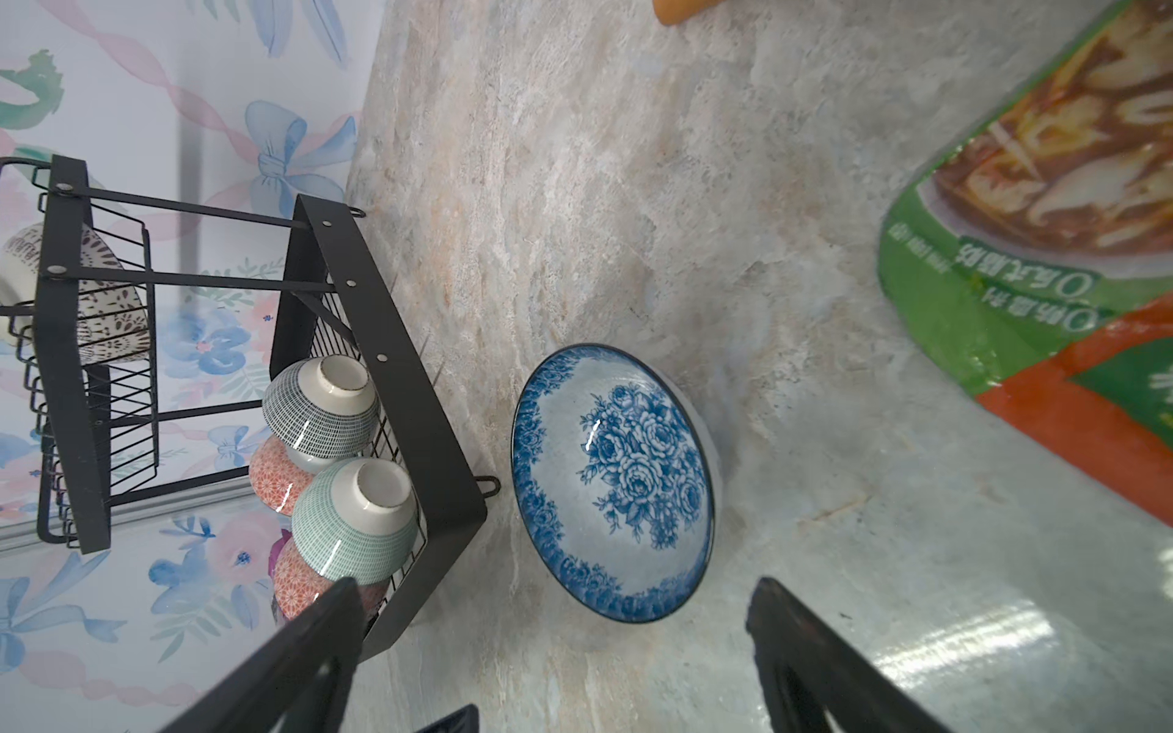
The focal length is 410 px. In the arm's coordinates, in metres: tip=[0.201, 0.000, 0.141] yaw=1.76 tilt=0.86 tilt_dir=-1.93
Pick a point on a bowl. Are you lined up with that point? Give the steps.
Bowl: at (613, 482)
Where the gripper would land if lowered straight down: (716, 505)
Offset right in the image ≈ -0.080 m
Offset up in the image ≈ -0.020 m, after correcting for the viewing angle (in raw pixels, the point is above the landing spot)
Image right, in the arm's axes = (cos(yaw), sin(yaw)) = (cos(1.76), sin(1.76)) = (-0.188, 0.982)
Image up, in the arm's axes = (-sin(yaw), cos(yaw)) = (-0.982, -0.188)
Move = offset right × image right + offset up × image up = -0.080 × (-0.188, 0.982) + (-0.020) × (-0.982, -0.188) = (0.035, -0.075) m
Target = tip + move = (0.201, 0.000) + (0.035, -0.075) = (0.236, -0.075) m
Length of the move = √(0.035² + (-0.075)²) = 0.083 m
Lined up (within 0.02 m)? 0.083 ≥ 0.02, so no
